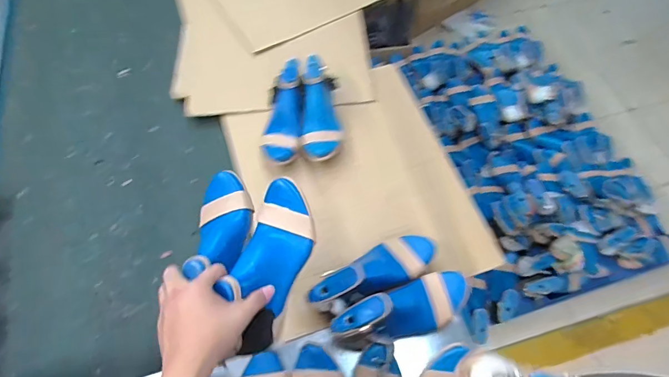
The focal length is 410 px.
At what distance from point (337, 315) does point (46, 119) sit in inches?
34.14

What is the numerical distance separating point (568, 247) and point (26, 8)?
1.867 metres

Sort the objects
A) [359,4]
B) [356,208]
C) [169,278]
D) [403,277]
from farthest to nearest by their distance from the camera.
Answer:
1. [359,4]
2. [356,208]
3. [403,277]
4. [169,278]

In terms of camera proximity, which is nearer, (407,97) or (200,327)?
(200,327)

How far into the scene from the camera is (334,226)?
82.7 cm

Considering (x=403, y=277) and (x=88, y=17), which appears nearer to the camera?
(x=403, y=277)

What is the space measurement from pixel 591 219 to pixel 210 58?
4.635ft

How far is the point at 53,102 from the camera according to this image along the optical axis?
1.020 m

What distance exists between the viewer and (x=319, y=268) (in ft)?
2.654

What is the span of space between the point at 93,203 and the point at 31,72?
506mm

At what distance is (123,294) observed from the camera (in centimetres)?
82.0

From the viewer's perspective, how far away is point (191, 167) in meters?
0.946

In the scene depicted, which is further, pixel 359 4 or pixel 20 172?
pixel 359 4

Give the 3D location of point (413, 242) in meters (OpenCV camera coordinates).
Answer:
(0.146, 0.100, 0.751)

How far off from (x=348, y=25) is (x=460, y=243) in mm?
638

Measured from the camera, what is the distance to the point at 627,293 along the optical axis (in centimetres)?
141.8

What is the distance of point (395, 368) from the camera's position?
0.661 metres

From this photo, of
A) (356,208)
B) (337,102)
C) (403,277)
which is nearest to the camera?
(403,277)

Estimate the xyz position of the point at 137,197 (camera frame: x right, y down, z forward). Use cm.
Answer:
(-44.0, 1.9, 90.5)

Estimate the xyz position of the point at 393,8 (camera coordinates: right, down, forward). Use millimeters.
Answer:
(289, -880, 1979)

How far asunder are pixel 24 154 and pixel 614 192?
1.760m

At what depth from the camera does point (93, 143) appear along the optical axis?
3.157ft

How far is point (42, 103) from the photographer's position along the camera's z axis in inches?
40.04
